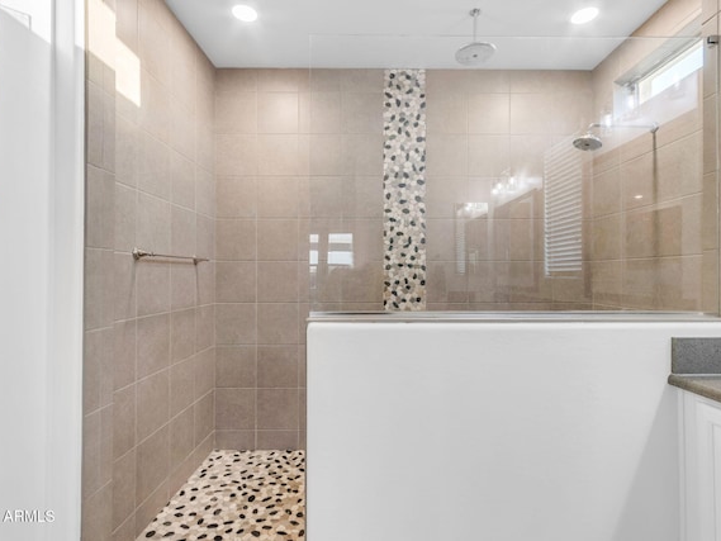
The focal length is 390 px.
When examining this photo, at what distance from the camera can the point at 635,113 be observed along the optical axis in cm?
161

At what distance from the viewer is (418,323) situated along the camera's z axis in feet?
4.45

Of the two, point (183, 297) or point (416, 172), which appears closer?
point (416, 172)

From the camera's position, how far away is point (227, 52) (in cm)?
261

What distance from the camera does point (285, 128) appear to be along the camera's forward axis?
9.22ft

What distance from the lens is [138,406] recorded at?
6.22 ft

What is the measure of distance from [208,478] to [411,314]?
184 centimetres

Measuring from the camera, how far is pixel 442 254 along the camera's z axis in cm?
151

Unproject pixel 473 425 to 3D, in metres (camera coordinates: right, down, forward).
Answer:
(0.38, 0.53, 1.32)

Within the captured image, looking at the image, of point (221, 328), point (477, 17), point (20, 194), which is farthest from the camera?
point (221, 328)

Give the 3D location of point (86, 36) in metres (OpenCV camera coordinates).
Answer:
(-1.01, -0.87, 1.47)

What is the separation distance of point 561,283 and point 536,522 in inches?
33.4

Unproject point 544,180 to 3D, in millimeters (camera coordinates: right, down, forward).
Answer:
(736, -360, 1546)

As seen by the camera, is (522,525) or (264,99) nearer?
(522,525)

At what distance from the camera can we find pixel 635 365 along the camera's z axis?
133cm

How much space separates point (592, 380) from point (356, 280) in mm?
897

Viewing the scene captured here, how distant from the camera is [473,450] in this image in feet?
4.32

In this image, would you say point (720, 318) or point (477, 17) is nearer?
point (720, 318)

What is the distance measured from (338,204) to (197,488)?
192 cm

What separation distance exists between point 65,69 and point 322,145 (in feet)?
3.12

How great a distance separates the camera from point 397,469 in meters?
1.32

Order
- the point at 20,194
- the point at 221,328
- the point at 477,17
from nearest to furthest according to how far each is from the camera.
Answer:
the point at 20,194 < the point at 477,17 < the point at 221,328

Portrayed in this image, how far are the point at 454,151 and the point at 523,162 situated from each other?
0.28m
